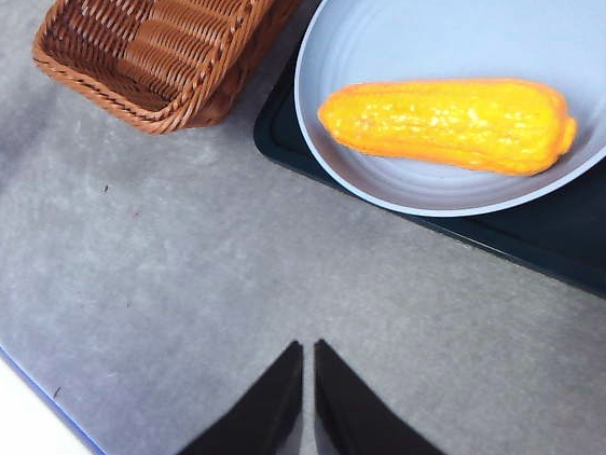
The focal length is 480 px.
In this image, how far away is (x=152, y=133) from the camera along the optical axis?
12.20 inches

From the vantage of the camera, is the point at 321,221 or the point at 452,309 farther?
the point at 321,221

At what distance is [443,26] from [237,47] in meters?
0.129

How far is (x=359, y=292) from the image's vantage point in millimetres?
282

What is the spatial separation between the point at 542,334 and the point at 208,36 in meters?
0.316

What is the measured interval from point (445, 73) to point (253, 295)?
18.1cm

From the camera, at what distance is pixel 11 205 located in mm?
438

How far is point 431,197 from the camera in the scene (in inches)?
10.57

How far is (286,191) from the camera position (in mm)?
324

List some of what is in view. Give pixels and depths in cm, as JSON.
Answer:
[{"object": "plate", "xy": [438, 202], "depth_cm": 26.3}, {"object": "corn", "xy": [449, 124], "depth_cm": 24.4}, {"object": "basket", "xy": [159, 45], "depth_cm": 40.7}, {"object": "tray", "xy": [578, 256], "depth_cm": 23.9}]

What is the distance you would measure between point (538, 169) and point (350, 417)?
0.649 ft

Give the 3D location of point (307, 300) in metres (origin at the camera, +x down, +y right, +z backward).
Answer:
(0.044, 0.003, -0.293)

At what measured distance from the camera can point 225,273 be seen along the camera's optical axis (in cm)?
32.3

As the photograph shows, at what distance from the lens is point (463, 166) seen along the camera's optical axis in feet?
0.843

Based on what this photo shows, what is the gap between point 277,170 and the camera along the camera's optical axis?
332 millimetres

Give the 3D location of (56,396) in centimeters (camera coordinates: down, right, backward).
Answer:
(12.2, -17.7, -35.0)

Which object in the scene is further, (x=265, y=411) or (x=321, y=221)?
(x=321, y=221)

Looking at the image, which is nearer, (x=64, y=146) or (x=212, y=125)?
(x=212, y=125)
